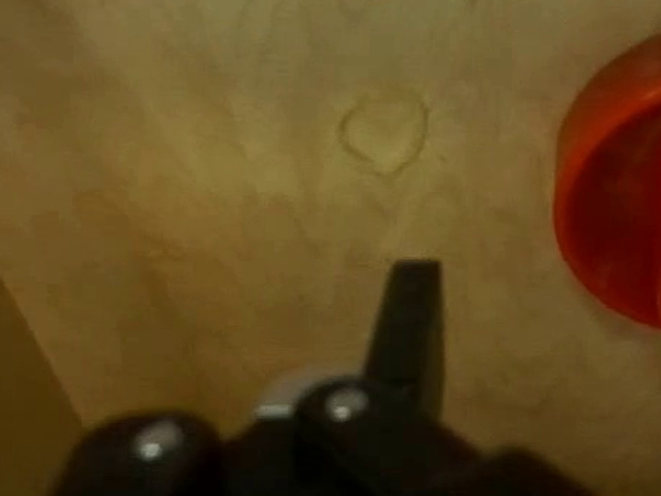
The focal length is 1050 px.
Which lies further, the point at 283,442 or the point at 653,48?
the point at 653,48

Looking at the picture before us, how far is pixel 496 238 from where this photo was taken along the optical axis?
0.255m

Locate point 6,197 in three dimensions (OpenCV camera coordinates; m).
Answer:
(-0.076, -0.013, 0.271)

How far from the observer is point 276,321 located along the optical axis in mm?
289

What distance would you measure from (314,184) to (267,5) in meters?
0.048

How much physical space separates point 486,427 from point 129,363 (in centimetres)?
10.2

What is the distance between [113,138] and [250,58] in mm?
42

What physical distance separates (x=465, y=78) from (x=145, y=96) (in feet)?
0.236

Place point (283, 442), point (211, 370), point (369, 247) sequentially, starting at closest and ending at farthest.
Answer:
point (283, 442)
point (369, 247)
point (211, 370)

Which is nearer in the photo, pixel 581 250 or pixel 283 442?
pixel 283 442

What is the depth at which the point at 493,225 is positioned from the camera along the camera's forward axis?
0.829ft

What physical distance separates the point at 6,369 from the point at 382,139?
120 millimetres

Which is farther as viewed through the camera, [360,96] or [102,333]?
[102,333]

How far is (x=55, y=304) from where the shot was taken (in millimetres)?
296

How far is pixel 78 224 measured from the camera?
27.5cm

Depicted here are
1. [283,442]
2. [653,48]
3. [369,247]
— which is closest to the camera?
[283,442]

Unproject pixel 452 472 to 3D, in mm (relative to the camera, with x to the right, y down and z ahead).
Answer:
(11, 21, 99)

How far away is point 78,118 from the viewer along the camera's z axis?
25.1 centimetres

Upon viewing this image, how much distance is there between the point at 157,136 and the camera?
9.90 inches

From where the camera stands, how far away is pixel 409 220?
256mm

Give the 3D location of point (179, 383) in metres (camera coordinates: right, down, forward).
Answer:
(-0.041, 0.038, 0.313)

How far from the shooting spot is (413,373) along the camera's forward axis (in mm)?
128

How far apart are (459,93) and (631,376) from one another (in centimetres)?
10.2
